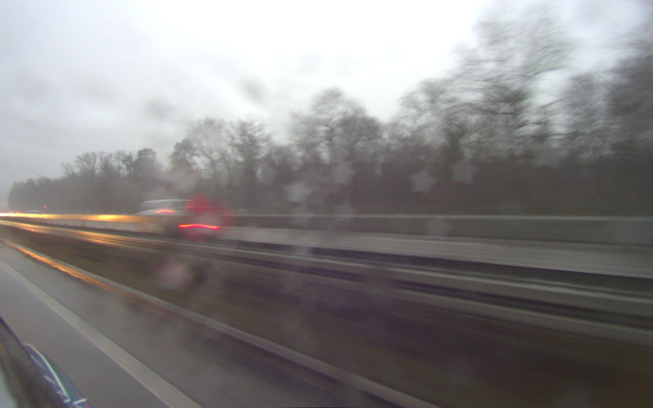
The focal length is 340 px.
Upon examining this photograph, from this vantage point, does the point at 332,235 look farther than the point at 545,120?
No

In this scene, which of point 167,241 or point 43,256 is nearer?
point 167,241

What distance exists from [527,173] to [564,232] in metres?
30.7

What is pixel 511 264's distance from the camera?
3.40 m

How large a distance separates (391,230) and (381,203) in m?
0.30

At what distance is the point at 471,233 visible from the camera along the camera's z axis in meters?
3.09

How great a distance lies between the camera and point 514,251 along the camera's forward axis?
3093 mm

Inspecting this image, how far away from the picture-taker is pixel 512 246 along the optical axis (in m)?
2.90

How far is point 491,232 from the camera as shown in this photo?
296cm

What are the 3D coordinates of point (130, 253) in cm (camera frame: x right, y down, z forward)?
(-600, 155, 1067)

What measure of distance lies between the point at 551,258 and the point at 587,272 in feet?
1.13

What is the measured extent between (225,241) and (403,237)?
306 inches

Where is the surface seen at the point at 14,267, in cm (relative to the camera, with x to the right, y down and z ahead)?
(-830, 170, 916)

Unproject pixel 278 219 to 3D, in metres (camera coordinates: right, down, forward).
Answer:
(-0.61, 0.22, 4.80)

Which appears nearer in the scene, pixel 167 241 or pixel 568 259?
pixel 568 259

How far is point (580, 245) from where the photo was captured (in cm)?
271

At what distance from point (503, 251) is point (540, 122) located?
80.0 ft

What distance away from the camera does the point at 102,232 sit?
35.3ft

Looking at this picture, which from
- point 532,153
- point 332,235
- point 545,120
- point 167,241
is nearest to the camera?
point 332,235

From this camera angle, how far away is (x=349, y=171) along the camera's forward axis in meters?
39.1

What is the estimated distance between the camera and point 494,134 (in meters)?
25.5

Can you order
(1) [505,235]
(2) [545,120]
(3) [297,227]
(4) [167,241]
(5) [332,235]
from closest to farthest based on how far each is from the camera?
(1) [505,235]
(5) [332,235]
(3) [297,227]
(4) [167,241]
(2) [545,120]

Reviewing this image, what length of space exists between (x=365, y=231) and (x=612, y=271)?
7.11 feet
